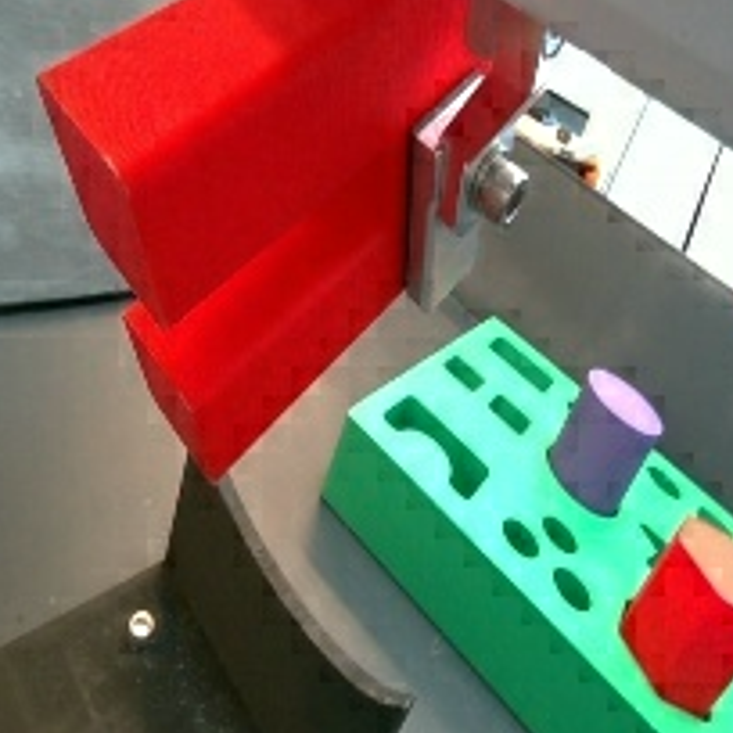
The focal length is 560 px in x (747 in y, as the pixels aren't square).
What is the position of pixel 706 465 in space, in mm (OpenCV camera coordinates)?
(303, 66, 499)

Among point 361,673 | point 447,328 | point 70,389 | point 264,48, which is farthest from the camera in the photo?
point 447,328

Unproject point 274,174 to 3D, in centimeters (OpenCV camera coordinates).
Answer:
(-1.5, -2.3, 8.9)

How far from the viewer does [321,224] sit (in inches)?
4.44

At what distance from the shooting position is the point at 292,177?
0.093 meters

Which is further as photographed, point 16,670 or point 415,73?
point 16,670

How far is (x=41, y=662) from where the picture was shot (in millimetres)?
213

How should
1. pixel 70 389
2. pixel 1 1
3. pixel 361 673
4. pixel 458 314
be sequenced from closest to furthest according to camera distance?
pixel 361 673 → pixel 70 389 → pixel 1 1 → pixel 458 314

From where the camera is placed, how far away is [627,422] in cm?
33.1

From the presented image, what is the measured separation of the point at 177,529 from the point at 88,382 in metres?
0.118

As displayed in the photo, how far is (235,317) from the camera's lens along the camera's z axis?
0.343 ft

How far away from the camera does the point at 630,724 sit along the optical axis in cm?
26.0

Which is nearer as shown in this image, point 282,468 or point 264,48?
point 264,48

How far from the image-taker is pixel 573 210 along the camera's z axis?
1.844 ft

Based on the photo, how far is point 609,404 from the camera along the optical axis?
33.7 centimetres

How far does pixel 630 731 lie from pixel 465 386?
205mm

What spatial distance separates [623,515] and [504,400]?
0.096 m

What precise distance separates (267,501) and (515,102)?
0.820 feet

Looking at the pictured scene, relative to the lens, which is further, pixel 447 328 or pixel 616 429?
pixel 447 328

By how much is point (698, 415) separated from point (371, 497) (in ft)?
1.143

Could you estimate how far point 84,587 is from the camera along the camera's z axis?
247 millimetres

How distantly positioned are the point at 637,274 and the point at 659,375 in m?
0.074

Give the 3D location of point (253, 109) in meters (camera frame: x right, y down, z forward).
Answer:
(-0.017, -0.028, 0.081)
